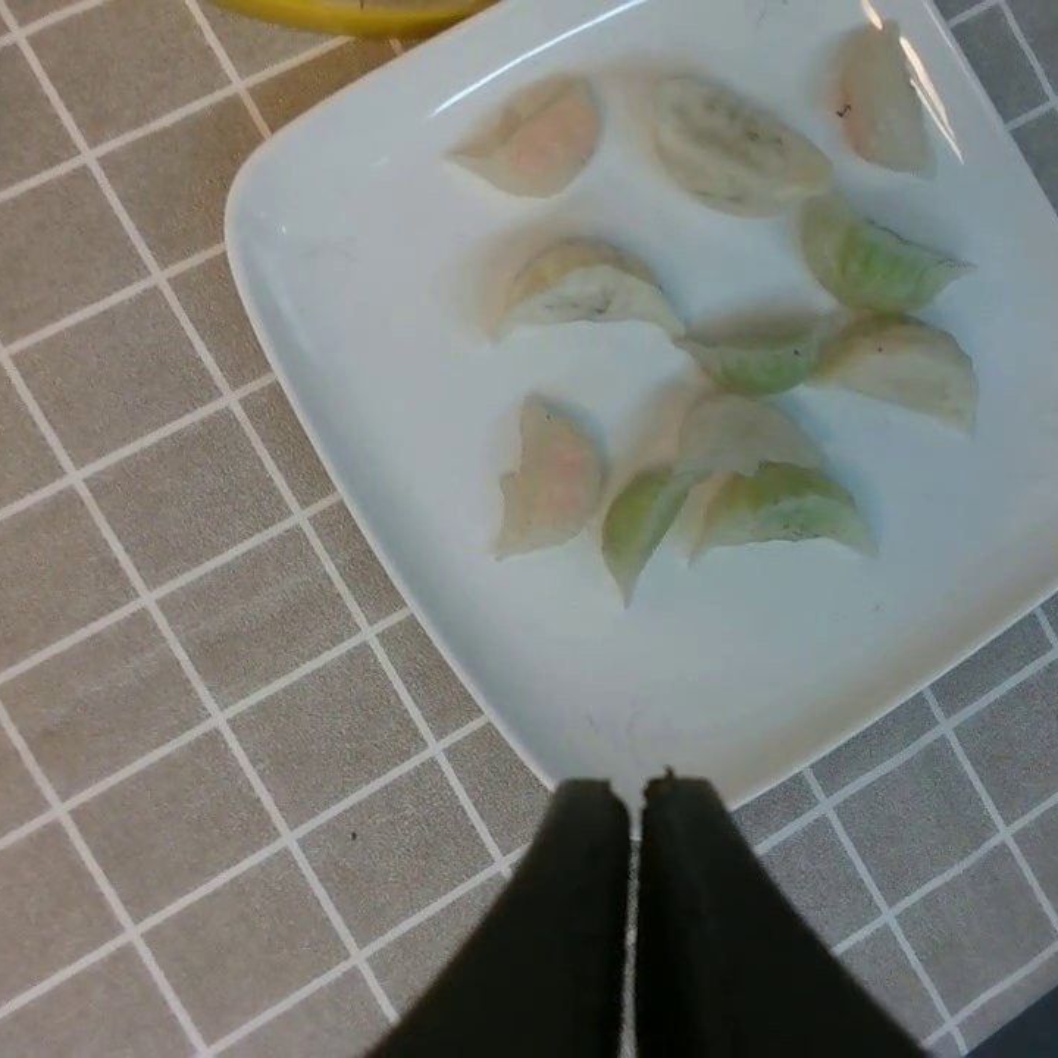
Which way should the plate at (770,644) slide to reach the farther side edge of the photo, right or left?
[A] right [B] left
=> [B]
If you cut the picture in two and binned the half without the part of the plate at (770,644), which half, right or left, did you bin?
[A] left [B] right
=> [A]
